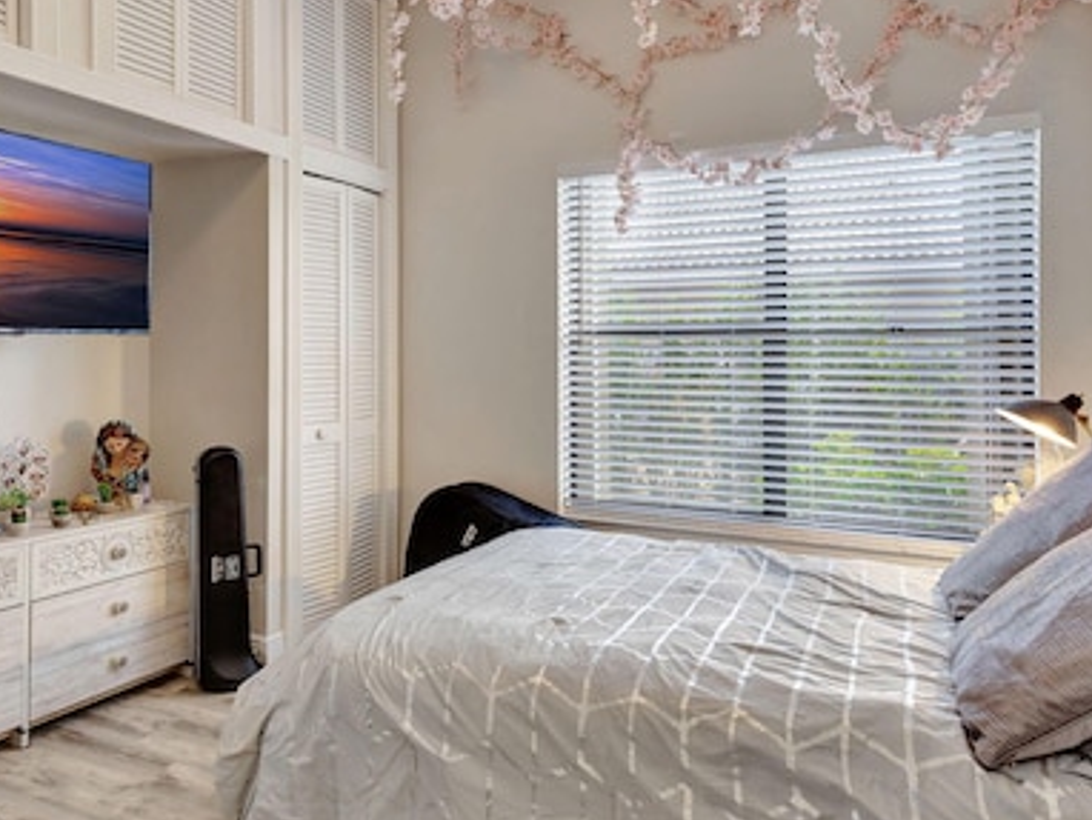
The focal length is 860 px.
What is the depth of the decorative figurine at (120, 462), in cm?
337.9
